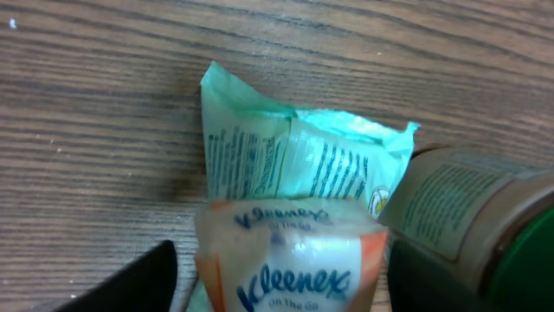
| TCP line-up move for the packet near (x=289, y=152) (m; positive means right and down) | 0.005, -0.034 |
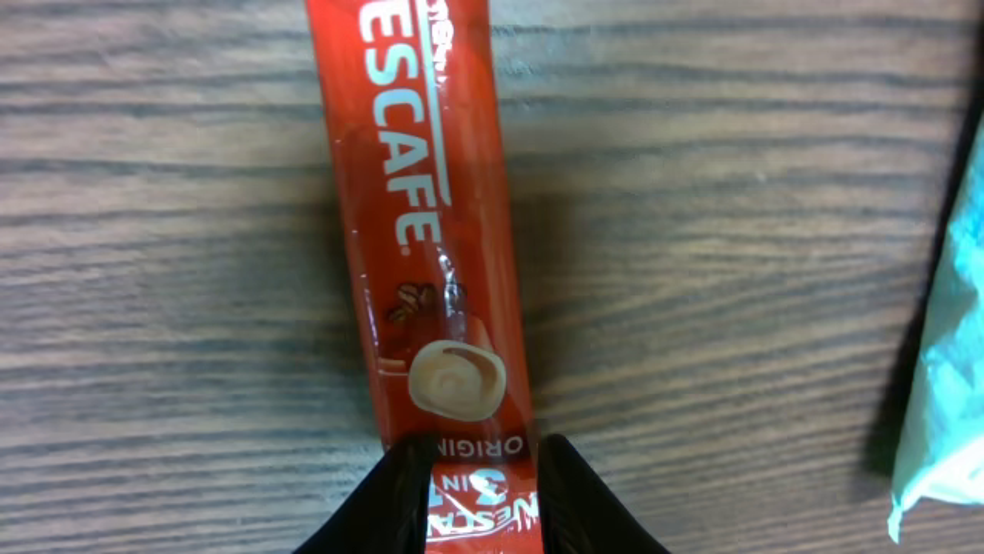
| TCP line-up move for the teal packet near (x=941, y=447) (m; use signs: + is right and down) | 0.088, -0.001 |
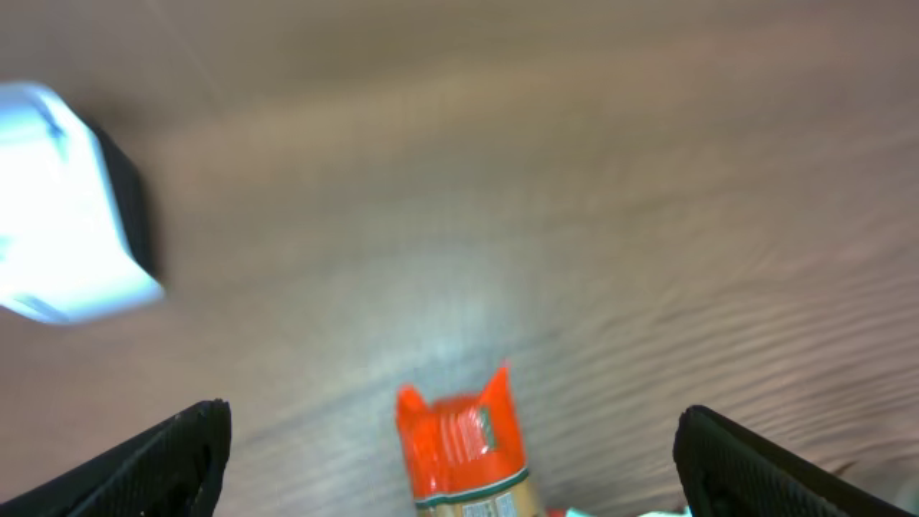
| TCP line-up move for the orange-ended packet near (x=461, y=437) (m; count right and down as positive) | 0.003, 0.123 |
